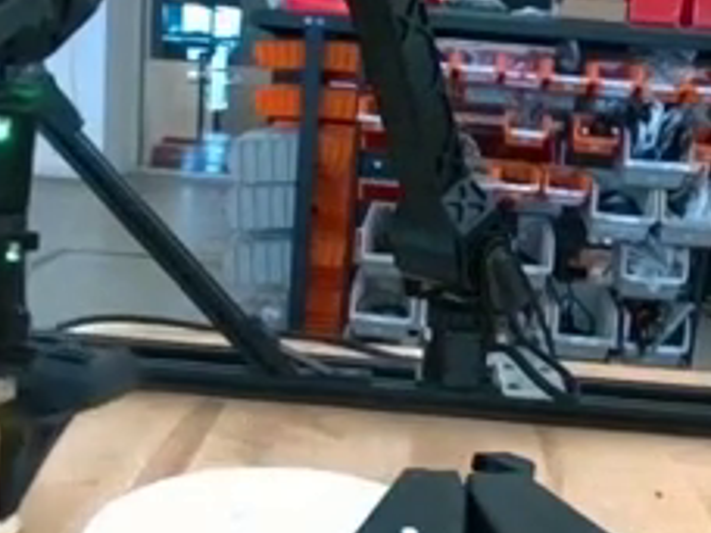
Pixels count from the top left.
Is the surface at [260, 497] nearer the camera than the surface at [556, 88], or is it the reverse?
The surface at [260, 497].
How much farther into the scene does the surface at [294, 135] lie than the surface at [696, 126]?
About 0.53m.
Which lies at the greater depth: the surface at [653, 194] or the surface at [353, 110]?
The surface at [353, 110].
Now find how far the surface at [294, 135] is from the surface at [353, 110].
About 0.20m.
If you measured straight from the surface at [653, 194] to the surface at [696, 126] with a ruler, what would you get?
About 0.20m.
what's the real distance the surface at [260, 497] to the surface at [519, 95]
About 2.01m.
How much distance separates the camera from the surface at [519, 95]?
About 2.44m.
